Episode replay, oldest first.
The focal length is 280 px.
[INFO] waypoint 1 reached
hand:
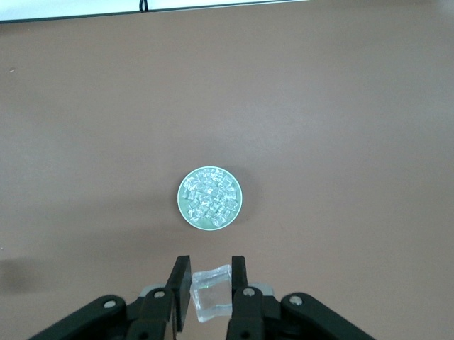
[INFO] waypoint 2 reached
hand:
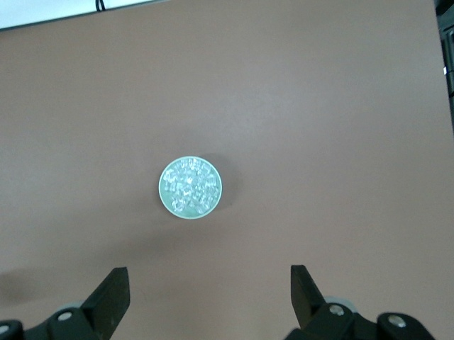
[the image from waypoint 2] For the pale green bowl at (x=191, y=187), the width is 14 cm.
